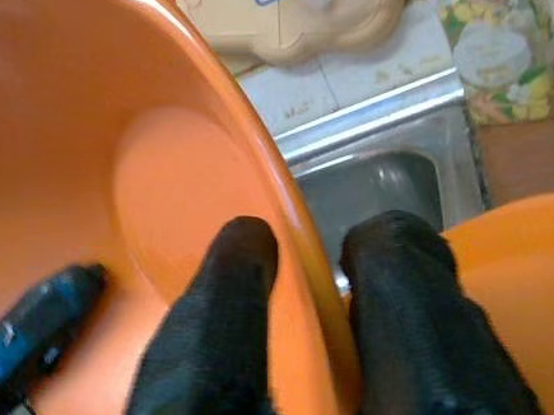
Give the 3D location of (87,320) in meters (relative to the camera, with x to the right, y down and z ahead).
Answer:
(-0.084, 0.050, 0.228)

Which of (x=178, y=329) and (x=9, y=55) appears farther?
(x=9, y=55)

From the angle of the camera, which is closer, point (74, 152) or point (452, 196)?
point (74, 152)

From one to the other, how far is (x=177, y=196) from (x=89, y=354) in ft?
0.284

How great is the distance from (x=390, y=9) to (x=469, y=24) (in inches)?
5.16

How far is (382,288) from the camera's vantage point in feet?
0.248

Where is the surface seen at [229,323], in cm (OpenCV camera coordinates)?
(-0.6, 1.5, 6.8)

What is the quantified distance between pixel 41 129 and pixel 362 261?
0.565 ft

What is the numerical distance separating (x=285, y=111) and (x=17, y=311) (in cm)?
45.6

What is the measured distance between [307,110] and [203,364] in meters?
0.572

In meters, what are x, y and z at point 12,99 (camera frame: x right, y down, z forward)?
(-0.104, -0.042, 0.197)

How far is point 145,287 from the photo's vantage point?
0.232 m

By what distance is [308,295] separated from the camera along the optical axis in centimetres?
8.3

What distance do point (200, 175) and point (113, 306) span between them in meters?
0.092

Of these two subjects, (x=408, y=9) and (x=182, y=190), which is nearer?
(x=182, y=190)

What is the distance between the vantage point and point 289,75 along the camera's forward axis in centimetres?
59.9

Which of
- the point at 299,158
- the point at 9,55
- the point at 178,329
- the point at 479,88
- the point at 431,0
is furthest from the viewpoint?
the point at 299,158

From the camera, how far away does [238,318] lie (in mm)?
69

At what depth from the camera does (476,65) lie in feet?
1.380

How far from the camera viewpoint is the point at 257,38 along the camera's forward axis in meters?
0.572

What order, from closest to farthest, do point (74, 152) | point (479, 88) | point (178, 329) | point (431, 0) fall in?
point (178, 329), point (74, 152), point (479, 88), point (431, 0)

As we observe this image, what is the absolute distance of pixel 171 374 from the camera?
0.062 m

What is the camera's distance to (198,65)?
0.087 meters
